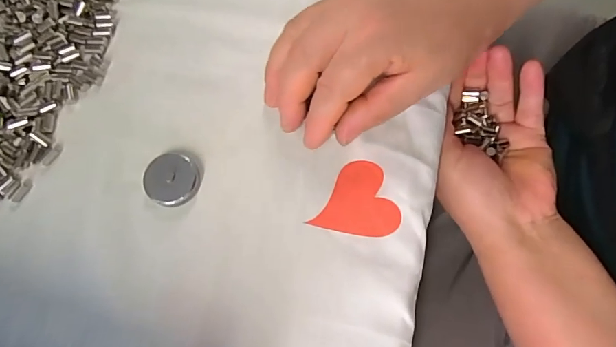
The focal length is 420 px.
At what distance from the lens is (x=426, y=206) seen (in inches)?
9.12

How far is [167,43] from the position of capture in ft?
0.859

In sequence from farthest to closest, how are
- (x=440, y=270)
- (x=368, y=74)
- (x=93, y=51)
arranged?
(x=440, y=270)
(x=93, y=51)
(x=368, y=74)

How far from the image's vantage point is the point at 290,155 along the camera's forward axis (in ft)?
0.790

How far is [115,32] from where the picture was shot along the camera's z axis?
0.265 meters

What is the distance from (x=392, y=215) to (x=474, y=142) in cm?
9.0

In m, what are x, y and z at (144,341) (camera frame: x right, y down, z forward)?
(-0.081, 0.083, 0.208)

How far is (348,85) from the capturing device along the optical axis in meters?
0.207

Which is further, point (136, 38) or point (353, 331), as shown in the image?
point (136, 38)

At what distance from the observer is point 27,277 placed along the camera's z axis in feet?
0.729

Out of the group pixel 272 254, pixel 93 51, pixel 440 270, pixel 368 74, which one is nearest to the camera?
pixel 368 74

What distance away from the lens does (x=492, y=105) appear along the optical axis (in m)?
0.287

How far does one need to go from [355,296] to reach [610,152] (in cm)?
20.0

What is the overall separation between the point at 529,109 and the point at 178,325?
247mm

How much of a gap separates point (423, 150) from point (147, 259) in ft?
0.532

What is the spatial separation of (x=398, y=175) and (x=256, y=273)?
0.093 metres

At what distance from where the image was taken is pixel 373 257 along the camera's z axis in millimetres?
224

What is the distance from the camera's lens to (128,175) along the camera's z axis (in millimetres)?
240

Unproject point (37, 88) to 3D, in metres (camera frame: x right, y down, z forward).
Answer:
(-0.162, -0.051, 0.253)

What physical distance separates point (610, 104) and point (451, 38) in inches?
6.11

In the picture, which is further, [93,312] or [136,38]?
[136,38]

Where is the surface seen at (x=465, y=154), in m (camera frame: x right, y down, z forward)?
(0.097, -0.012, 0.261)

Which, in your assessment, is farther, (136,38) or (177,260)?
(136,38)
